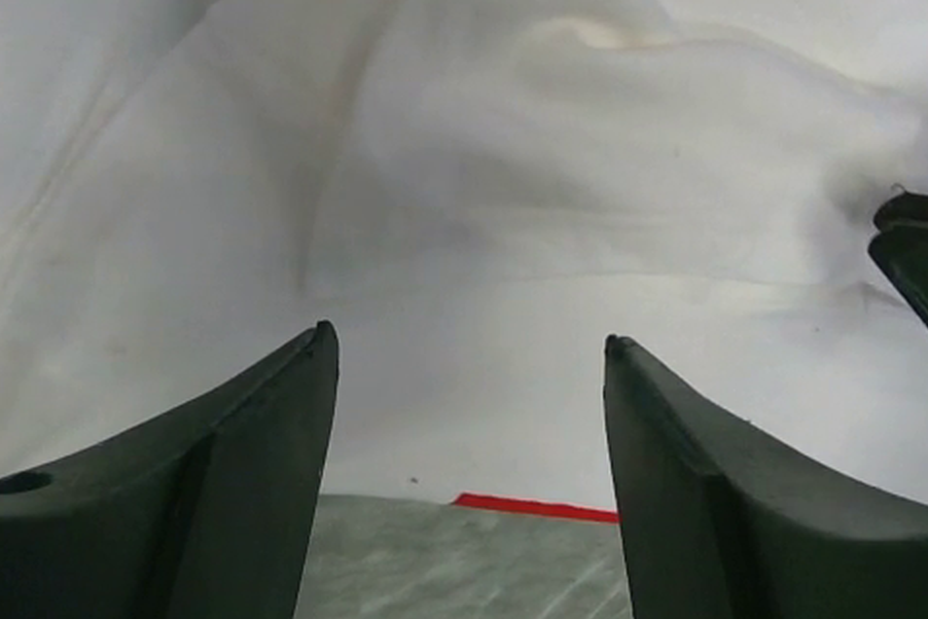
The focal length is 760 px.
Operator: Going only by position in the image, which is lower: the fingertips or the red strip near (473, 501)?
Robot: In the image, the red strip near (473, 501) appears lower than the fingertips.
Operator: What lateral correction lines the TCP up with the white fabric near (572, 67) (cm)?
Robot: 2.5 cm right, roughly.
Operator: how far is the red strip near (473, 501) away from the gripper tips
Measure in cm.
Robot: Around 14.3 cm to the red strip near (473, 501).
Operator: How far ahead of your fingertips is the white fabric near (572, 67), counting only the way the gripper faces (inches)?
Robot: 3.7 in from the fingertips.
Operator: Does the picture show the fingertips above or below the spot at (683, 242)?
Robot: The fingertips appear below the spot at (683, 242) in the picture.
